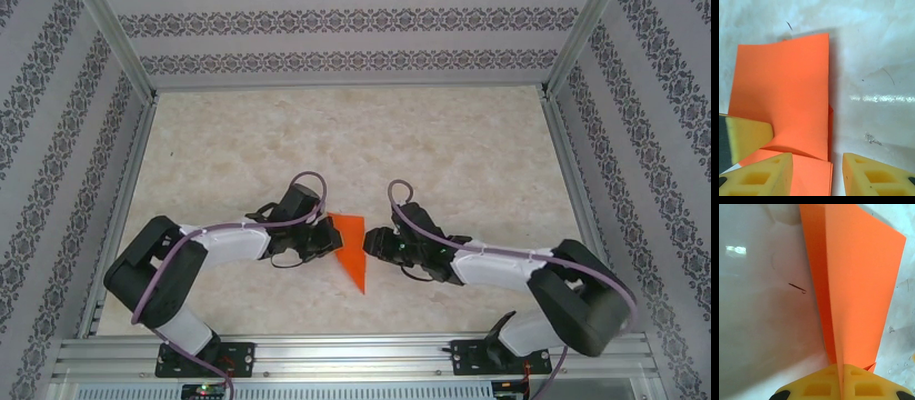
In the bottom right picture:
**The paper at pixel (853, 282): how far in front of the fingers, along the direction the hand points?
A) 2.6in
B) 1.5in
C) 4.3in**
B)

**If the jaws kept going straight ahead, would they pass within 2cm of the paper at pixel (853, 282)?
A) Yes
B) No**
B)

